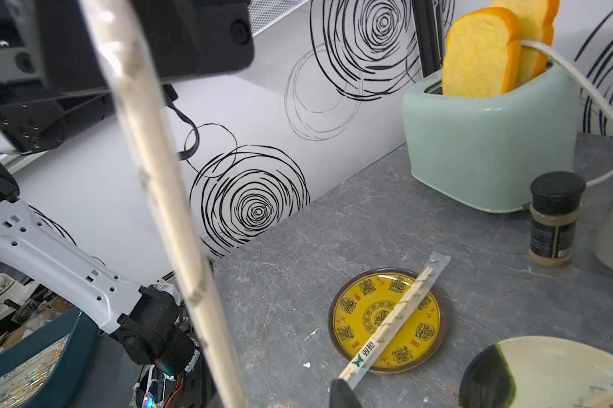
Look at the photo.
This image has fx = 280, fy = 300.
am i left of the yellow patterned round plate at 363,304 yes
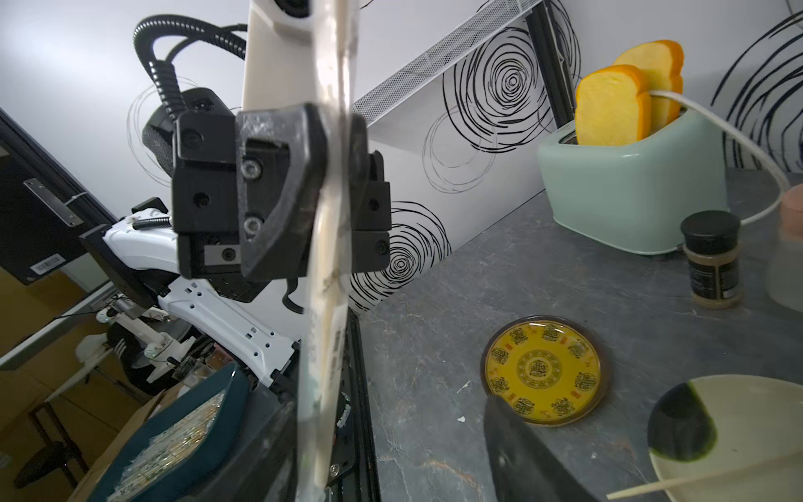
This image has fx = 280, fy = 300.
am i left of the spice jar at 709,229 yes
